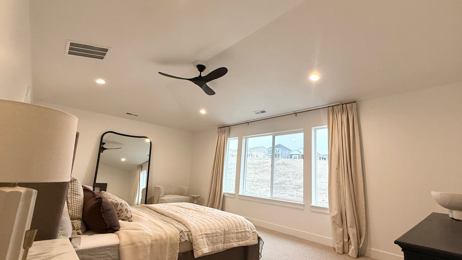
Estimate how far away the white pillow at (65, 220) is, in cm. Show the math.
Edge pixels: (66, 202), (61, 238)
Physical size ≈ 27.6 cm
Apparent size = √((66 - 61)² + (238 - 202)²) = 36 px
Focal length ≈ 220 px
Depth = focal length · physical size / apparent size = 220 · 27.6 / 36 = 168.7 cm
